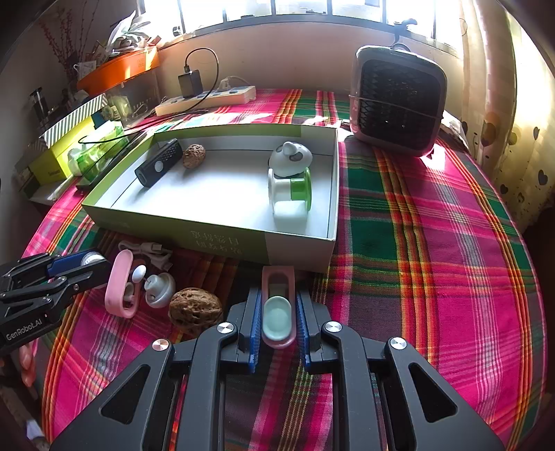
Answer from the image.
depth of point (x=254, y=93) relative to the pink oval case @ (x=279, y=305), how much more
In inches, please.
11.7 inches.

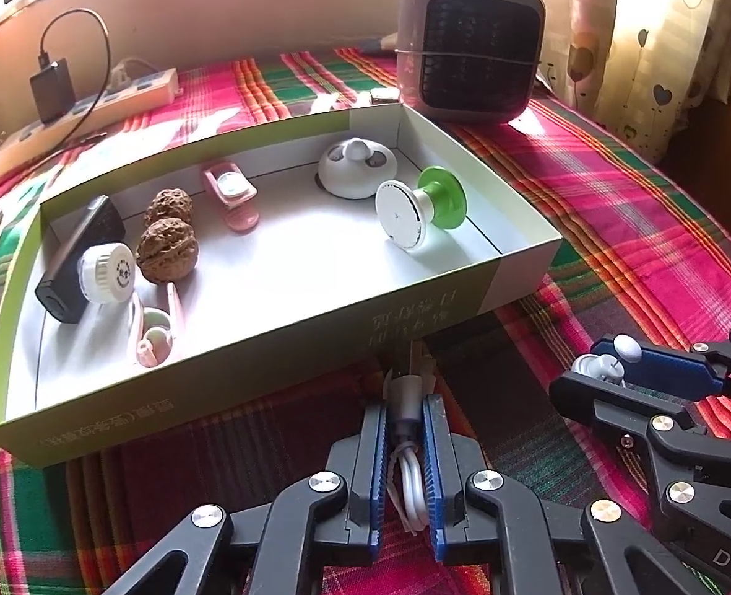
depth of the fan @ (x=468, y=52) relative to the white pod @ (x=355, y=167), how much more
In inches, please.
1.4 inches.

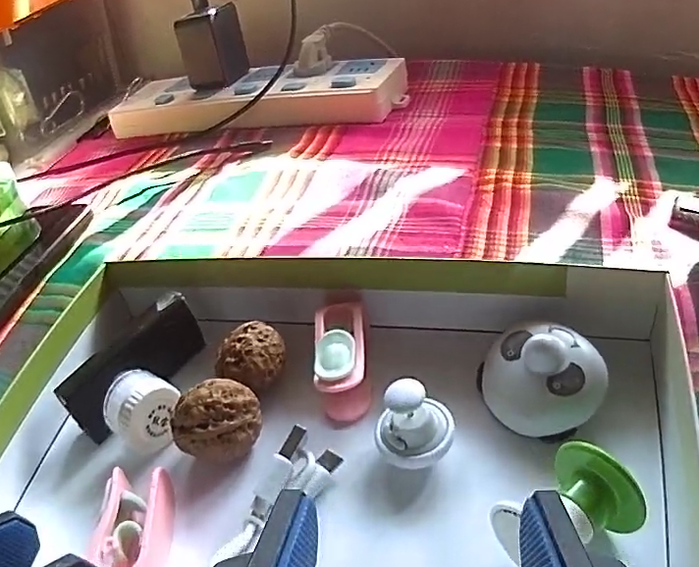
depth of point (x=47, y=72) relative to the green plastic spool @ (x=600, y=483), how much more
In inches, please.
15.8 inches.

